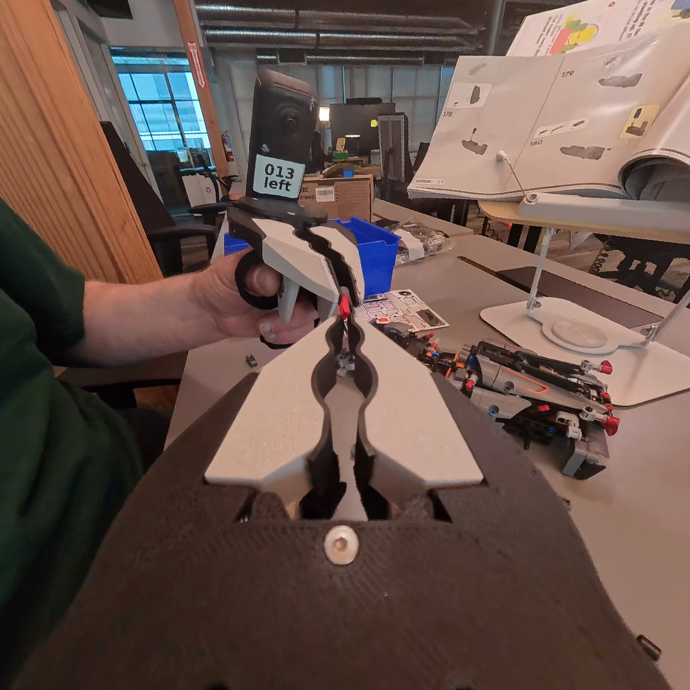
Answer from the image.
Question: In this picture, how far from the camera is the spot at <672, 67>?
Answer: It's roughly 28.6 centimetres from the lens.

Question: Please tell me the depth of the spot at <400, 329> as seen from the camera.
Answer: 35.5 centimetres or so.

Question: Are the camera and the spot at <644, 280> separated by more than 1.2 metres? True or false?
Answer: true

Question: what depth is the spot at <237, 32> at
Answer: I'd say 466.3 centimetres.

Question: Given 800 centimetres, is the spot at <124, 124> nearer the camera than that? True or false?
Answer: true

